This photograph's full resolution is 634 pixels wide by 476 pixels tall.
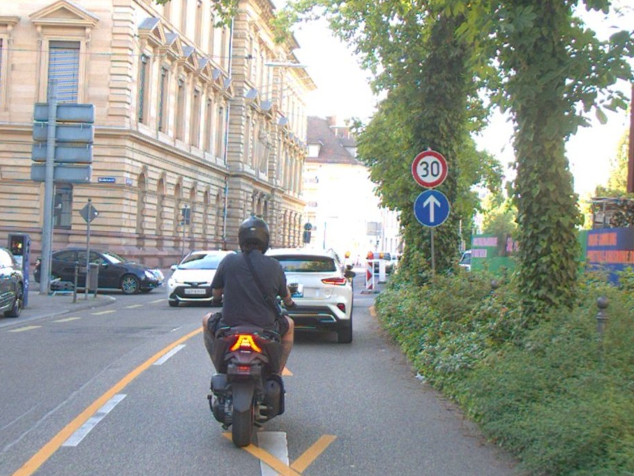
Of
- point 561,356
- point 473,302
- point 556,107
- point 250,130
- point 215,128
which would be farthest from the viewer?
point 250,130

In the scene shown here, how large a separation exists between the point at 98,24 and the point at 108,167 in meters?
5.63

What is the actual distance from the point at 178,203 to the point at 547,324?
1865 inches

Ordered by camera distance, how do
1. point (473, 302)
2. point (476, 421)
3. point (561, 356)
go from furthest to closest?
point (473, 302) > point (476, 421) > point (561, 356)

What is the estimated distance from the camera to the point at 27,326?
2201cm

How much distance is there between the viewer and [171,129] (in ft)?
176

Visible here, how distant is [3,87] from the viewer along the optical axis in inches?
1805

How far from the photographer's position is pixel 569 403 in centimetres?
780

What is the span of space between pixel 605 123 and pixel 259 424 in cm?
546

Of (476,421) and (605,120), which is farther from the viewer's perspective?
(605,120)

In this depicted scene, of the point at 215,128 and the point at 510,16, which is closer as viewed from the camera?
the point at 510,16

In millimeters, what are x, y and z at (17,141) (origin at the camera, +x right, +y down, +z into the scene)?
(-12331, -3794, 45744)

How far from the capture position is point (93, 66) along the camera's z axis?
4577cm

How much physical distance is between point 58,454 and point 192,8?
5031cm

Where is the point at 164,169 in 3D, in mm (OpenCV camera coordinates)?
(-7070, -3030, 51936)

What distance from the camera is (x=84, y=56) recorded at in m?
45.8

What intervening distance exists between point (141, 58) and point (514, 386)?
4066cm

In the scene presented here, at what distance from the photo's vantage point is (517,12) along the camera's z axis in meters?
11.1

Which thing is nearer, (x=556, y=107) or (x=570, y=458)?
(x=570, y=458)

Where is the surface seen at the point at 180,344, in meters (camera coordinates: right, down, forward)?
(-2.13, 1.59, 17.53)

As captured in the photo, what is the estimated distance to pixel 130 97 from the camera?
46036 millimetres

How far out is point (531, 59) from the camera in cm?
1140

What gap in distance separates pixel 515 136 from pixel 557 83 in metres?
0.94
